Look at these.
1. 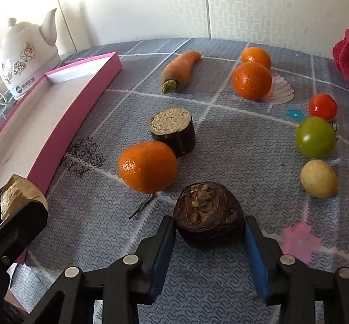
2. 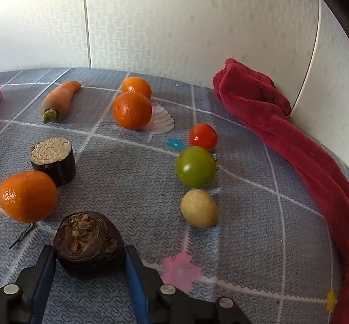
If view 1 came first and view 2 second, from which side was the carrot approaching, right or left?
Right

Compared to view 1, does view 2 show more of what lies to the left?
No

